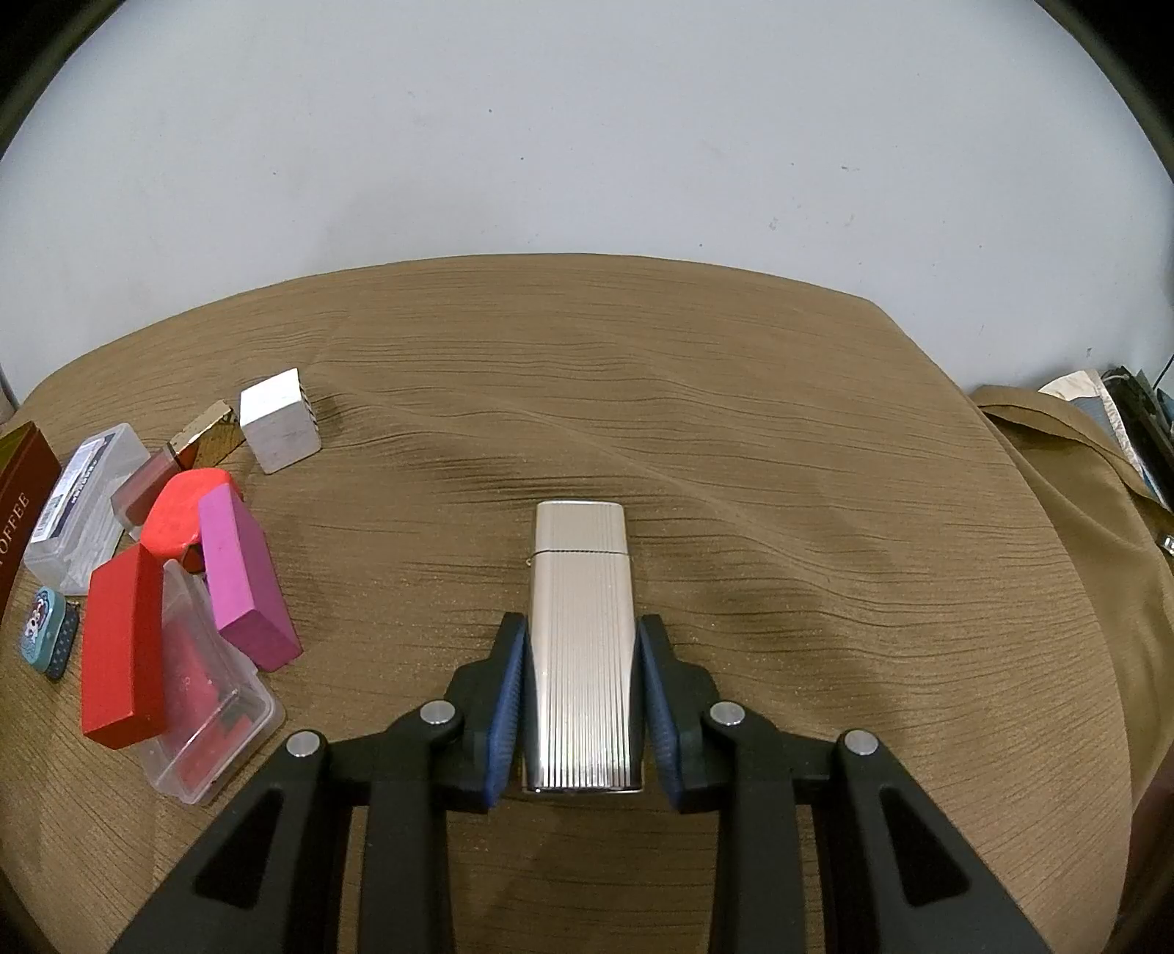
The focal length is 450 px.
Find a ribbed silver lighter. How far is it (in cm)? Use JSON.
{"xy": [580, 639], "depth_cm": 10.8}
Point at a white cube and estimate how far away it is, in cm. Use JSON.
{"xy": [281, 423], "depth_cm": 16.1}
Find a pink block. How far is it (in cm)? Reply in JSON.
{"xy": [243, 580], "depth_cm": 10.3}
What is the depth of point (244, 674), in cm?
10.5
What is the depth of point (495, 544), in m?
0.149
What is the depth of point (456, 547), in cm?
14.8
